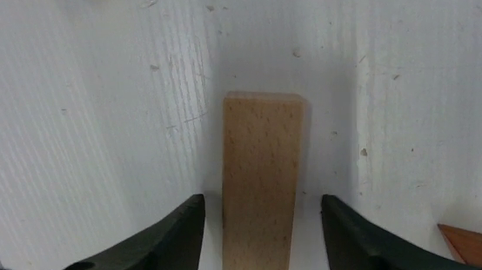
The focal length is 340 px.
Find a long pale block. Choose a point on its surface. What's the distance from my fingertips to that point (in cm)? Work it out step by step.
Where the fingertips would meet: pixel (266, 194), depth ≈ 14.9 cm
Long pale block: pixel (264, 121), depth ≈ 12.5 cm
Ahead = object depth - fingertip depth = 12.5 - 14.9 = -2.4 cm
Right of the fingertips ≈ -0.1 cm
Down from the fingertips ≈ -2.9 cm
Straight-line distance = √(ahead² + right² + down²) = √((-2.4)² + (-0.1)² + (-2.9)²) = 3.8 cm
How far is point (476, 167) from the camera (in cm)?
14.5
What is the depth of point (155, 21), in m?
0.128
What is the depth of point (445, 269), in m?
0.065
